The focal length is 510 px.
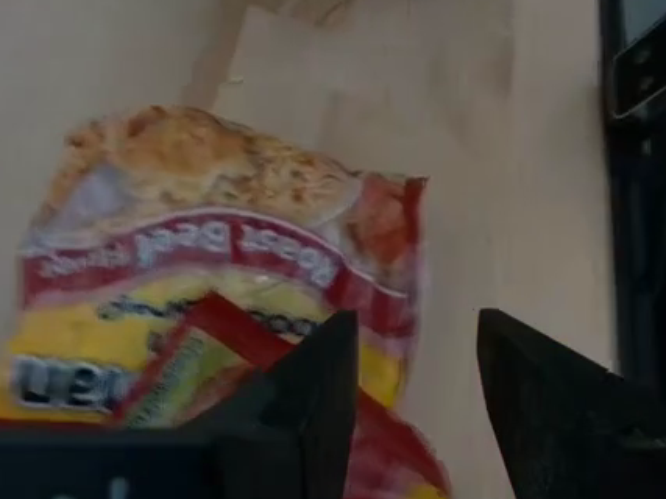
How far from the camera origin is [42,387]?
0.14 m

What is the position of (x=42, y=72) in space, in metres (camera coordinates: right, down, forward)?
(-0.109, -0.067, 0.200)

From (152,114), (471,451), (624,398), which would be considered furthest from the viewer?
(471,451)

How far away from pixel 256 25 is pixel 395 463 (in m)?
0.19

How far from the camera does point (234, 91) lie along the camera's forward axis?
0.708 feet

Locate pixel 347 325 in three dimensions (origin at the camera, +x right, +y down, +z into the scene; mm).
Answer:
(3, 14, 95)

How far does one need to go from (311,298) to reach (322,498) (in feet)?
0.28

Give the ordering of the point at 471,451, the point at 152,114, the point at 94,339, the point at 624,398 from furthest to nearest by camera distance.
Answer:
the point at 471,451, the point at 152,114, the point at 94,339, the point at 624,398

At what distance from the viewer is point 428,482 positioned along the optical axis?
12.8cm

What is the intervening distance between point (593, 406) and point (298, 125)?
17.8cm

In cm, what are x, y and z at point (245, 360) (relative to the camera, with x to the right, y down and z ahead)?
(-2.4, 3.1, 14.2)

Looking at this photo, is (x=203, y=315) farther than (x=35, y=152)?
No

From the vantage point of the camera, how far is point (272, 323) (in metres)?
0.15

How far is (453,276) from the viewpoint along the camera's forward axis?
0.21 meters

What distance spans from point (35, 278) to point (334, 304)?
82 millimetres

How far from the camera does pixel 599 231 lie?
9.25 inches

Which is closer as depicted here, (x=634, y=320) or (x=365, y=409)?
(x=365, y=409)

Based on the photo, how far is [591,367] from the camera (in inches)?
2.91

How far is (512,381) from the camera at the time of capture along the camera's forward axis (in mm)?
82

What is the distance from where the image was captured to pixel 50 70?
0.659ft

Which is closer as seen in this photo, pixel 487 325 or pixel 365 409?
pixel 487 325

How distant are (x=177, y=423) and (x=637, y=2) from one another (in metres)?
0.36

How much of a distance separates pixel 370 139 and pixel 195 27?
3.52 inches
